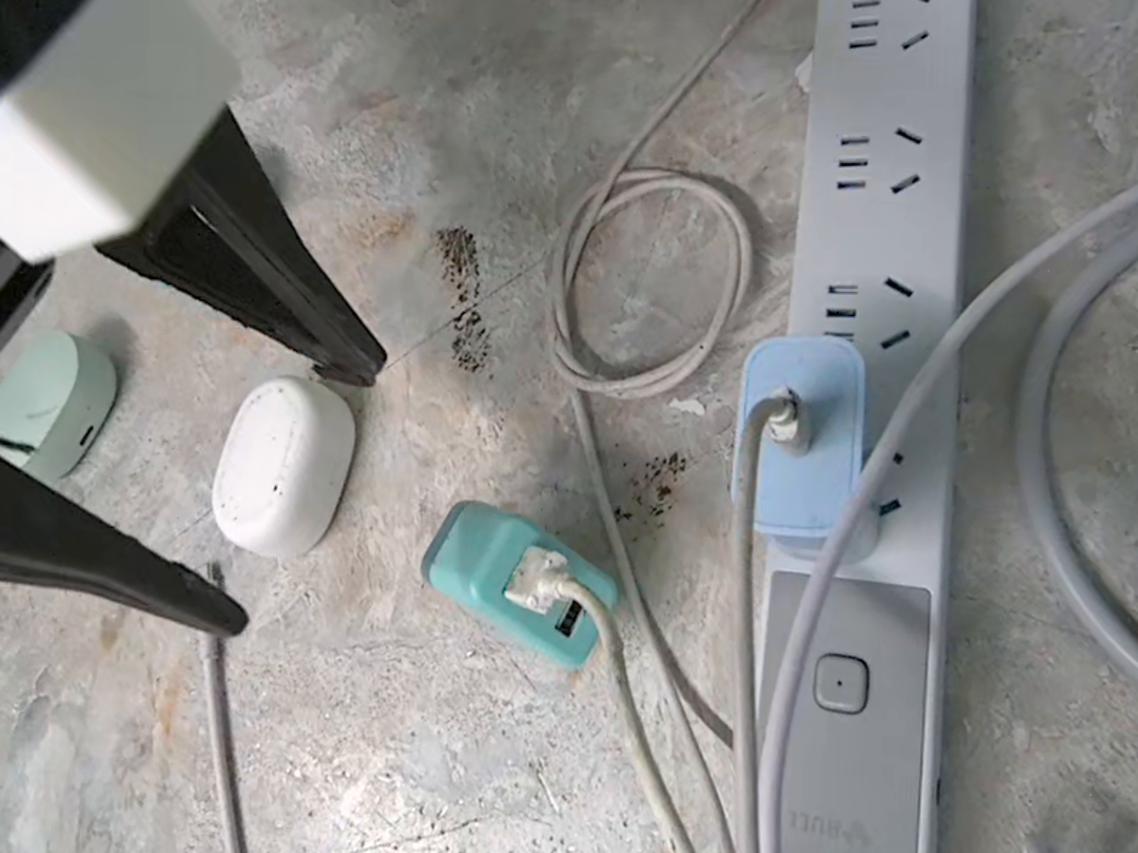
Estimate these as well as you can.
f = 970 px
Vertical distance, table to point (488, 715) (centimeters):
0.0
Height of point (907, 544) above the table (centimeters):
3.0
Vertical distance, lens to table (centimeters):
28.3
